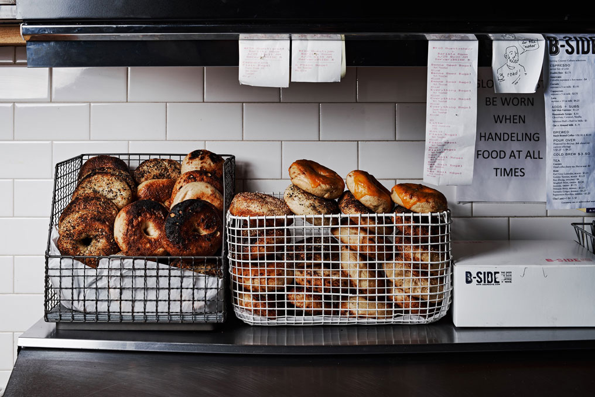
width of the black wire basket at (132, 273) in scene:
32 centimetres
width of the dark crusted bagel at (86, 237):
11 centimetres
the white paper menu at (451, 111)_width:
9 centimetres
